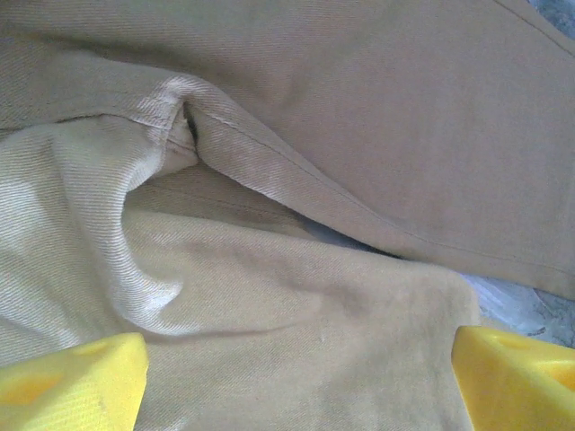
What's the distance to pixel <29, 280> from the camera position?
A: 6.4 in
B: 10.4 in
A

What's the distance to pixel <390, 280> from the camera position?
A: 9.3 in
B: 16.0 in
A

What's the distance to pixel <406, 250> from the camera position?
A: 2.3 in
B: 4.8 in
C: 10.0 in
D: 1.1 in
C

What's the distance to pixel <156, 206> from the camera position?
A: 2.1 in
B: 7.3 in
C: 1.1 in
D: 3.9 in
B

